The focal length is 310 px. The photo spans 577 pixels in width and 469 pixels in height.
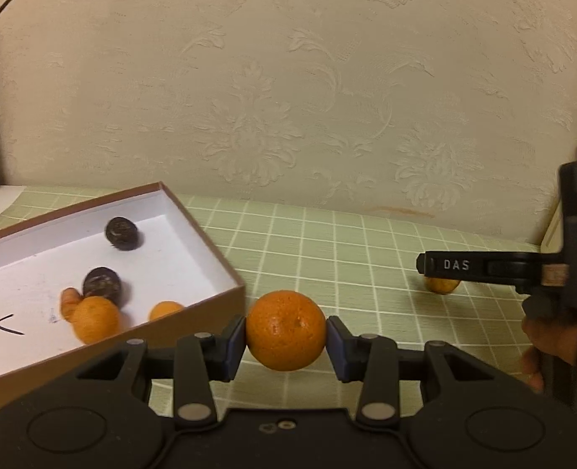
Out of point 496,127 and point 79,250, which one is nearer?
point 79,250

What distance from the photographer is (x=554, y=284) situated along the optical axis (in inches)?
5.31

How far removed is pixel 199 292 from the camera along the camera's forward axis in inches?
10.68

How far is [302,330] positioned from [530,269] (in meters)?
0.145

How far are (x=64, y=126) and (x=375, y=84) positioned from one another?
476mm

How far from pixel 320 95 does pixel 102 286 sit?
1.066ft

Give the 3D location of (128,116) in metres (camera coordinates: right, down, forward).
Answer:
(-0.230, -0.173, 0.389)

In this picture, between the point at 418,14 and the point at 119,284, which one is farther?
the point at 418,14

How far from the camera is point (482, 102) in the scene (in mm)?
341

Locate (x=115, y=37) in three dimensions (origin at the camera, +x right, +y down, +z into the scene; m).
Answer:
(-0.241, -0.281, 0.326)

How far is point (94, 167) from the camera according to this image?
1.415 feet

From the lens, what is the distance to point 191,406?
6.0 cm

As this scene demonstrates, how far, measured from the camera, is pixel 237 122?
15.44 inches

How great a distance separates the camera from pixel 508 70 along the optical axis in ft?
1.013

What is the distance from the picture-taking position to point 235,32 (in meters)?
0.328

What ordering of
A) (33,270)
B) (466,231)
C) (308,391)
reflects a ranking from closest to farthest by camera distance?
(308,391), (33,270), (466,231)

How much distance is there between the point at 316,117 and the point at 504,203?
1.060ft

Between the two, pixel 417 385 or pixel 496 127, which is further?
pixel 496 127

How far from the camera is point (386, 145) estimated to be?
39.3 cm

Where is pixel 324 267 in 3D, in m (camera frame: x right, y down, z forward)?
(0.037, 0.034, 0.319)

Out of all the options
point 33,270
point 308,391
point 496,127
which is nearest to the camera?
point 308,391

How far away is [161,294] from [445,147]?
0.393 metres

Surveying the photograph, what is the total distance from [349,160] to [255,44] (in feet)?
0.646
